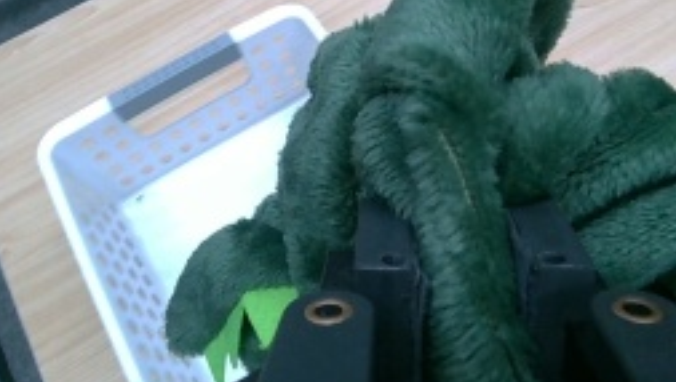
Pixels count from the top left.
1. The spot at (597, 22) is less than 200 mm from camera, true?
No
2. How far is the spot at (220, 300) from the dark green plush toy located at (533, 134)? Reply in plain English.
Roughly 71 mm.
3. Camera distance of the spot at (388, 311)? Reply in plain English.
About 75 mm.
